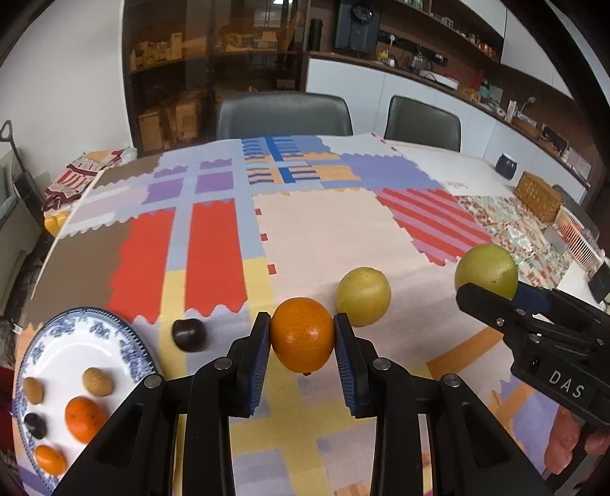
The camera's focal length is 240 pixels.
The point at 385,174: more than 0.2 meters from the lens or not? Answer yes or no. Yes.
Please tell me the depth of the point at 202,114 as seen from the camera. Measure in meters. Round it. 0.99 meters.
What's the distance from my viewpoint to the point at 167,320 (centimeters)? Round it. 18 centimeters.
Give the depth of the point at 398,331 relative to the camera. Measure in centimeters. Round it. 20 centimeters.
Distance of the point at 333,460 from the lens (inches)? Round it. 5 inches.
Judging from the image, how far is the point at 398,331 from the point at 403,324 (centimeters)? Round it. 1 centimeter.
